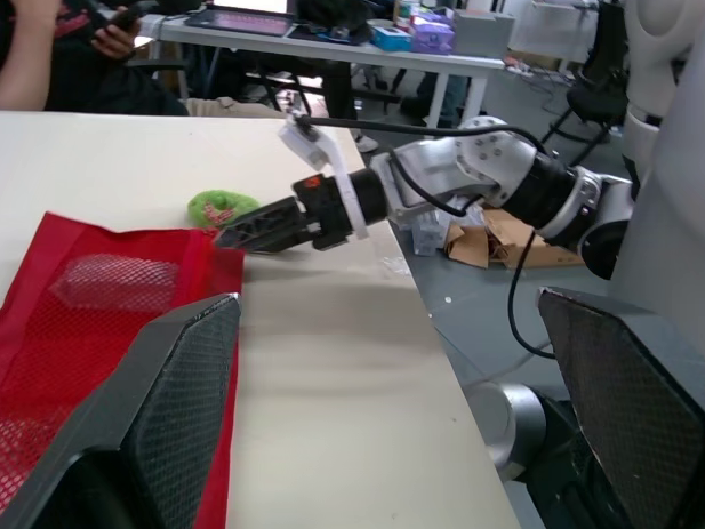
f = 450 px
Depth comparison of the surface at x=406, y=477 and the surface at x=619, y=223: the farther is the surface at x=619, y=223.
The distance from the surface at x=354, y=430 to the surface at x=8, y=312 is 0.258 metres.
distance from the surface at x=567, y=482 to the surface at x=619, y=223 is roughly 0.208 metres
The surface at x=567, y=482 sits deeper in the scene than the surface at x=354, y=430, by 0.062 metres.
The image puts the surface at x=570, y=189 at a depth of 0.366 metres.
